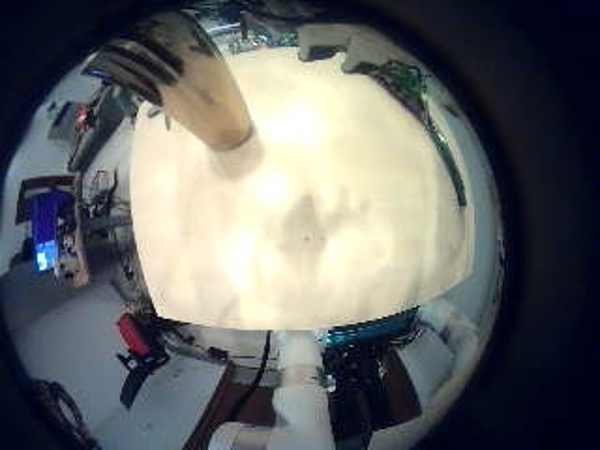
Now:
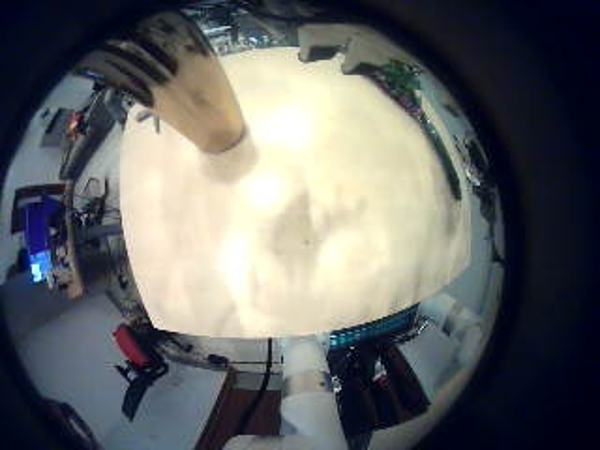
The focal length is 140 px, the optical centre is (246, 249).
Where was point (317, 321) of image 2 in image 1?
[318, 316]
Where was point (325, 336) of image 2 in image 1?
[322, 333]
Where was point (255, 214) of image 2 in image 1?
[261, 211]
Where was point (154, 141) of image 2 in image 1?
[164, 137]
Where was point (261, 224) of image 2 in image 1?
[266, 220]
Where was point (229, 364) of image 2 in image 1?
[229, 358]
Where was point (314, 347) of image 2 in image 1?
[310, 342]
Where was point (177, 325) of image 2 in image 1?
[181, 314]
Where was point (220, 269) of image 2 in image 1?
[225, 262]
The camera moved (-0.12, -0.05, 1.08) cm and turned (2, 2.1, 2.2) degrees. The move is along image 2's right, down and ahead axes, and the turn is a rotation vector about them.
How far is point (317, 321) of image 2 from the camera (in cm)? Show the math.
Same point in image 1: (318, 316)
Lens distortion: too large to triangulate
Depth by eye ≈ 23.9 cm
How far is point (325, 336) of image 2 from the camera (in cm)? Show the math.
Same point in image 1: (322, 333)
Lens distortion: too large to triangulate
Depth by eye ≈ 26.6 cm
